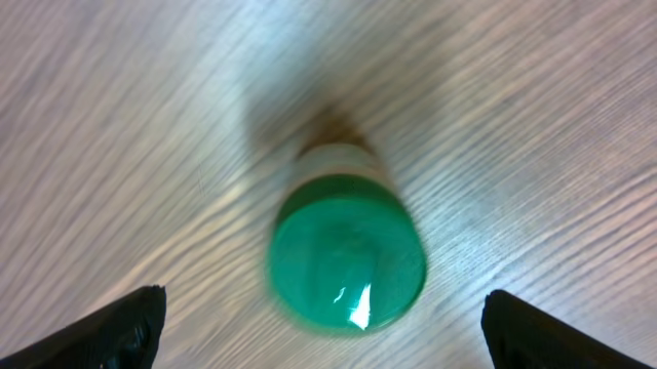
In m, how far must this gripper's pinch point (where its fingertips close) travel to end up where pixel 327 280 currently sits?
0.032

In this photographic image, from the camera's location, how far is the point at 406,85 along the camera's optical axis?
18.8 cm

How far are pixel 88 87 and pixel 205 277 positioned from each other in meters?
0.139

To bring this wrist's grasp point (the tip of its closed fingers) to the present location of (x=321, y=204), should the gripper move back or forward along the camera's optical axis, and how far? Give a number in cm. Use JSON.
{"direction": "forward", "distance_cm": 2.8}

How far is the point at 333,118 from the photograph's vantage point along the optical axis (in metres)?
0.194

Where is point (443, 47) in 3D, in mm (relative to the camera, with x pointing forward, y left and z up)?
(181, -65, 74)

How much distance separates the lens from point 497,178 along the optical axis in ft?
0.679

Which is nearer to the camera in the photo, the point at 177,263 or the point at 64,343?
the point at 64,343

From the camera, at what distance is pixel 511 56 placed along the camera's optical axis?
182 millimetres

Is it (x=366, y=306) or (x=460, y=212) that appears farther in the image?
(x=460, y=212)

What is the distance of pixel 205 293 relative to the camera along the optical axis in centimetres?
23.8

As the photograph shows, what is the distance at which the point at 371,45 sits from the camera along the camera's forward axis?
18.1 centimetres

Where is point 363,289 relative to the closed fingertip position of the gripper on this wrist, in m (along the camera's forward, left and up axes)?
(0.033, -0.015, -0.006)

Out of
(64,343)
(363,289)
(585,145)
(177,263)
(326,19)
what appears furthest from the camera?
(177,263)

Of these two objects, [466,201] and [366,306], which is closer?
[366,306]

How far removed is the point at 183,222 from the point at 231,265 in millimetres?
44

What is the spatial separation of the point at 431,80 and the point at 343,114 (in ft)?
0.174

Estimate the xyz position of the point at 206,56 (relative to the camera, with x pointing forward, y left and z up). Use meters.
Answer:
(0.183, 0.066, 0.070)

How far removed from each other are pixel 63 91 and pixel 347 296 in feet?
0.644

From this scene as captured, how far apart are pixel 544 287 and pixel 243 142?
23.1cm

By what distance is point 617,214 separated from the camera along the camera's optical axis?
0.215 metres

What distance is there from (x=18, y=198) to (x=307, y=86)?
0.656 feet

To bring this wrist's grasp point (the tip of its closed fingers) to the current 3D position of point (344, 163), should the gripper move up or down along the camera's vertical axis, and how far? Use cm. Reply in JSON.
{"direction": "up", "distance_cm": 4.4}

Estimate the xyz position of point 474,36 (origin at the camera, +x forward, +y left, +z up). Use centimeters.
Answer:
(17.9, -8.1, 8.0)

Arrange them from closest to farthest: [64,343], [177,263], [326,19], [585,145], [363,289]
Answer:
[64,343] < [363,289] < [326,19] < [585,145] < [177,263]

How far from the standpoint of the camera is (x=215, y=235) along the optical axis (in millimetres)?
221

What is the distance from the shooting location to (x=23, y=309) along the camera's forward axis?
24.4 cm
